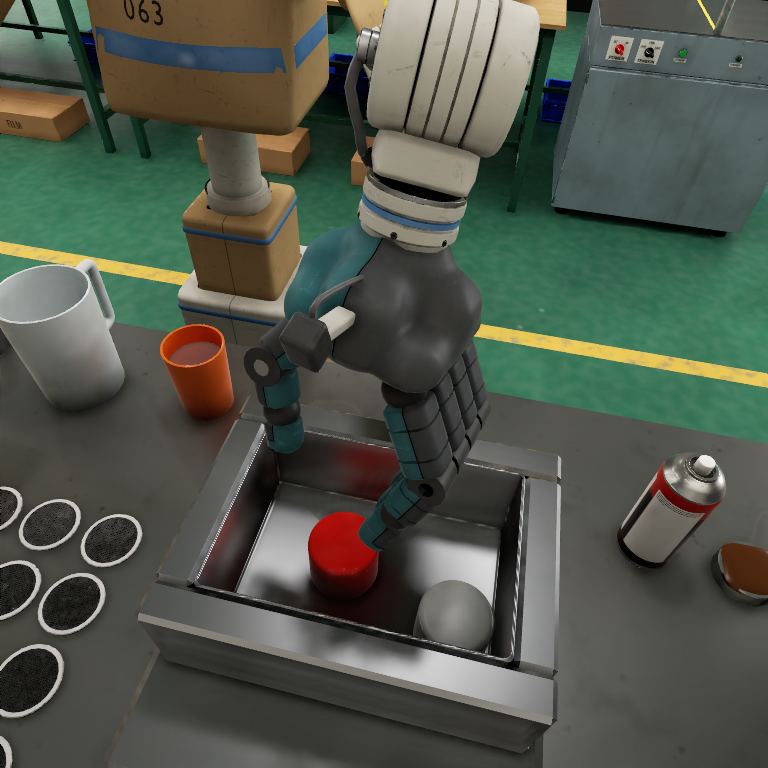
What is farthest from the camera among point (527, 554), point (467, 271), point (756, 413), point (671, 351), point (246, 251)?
point (467, 271)

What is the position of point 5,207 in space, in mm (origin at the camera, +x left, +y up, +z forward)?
(1730, 807, 2626)

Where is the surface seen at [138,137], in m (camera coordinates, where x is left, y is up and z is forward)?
(1.243, 1.248, 2.908)

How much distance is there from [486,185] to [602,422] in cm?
235.3

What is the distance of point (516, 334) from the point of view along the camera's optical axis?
2.16 m

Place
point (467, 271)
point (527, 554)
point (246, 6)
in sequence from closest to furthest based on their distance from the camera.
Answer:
point (527, 554)
point (246, 6)
point (467, 271)

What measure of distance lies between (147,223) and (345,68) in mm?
1737

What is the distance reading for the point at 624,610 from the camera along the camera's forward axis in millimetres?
651

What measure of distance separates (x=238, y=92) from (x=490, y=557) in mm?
770

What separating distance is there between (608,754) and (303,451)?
0.41 metres

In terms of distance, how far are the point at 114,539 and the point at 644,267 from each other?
7.917 ft

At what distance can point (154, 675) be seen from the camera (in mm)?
487

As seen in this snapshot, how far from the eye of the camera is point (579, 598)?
2.161ft

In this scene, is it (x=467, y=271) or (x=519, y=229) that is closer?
(x=467, y=271)

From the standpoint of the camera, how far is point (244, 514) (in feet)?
1.72

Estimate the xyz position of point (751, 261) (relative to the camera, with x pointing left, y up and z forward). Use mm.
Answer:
(-1629, 543, 2548)

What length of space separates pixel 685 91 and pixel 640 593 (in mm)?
2275

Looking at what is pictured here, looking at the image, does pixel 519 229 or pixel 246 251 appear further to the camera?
pixel 519 229

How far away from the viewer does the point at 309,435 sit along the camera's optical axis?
546 mm

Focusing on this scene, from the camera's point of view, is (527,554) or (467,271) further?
(467,271)

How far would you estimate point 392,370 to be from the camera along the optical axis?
0.32 m

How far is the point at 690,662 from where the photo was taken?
61.5cm

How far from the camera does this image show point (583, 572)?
680 millimetres
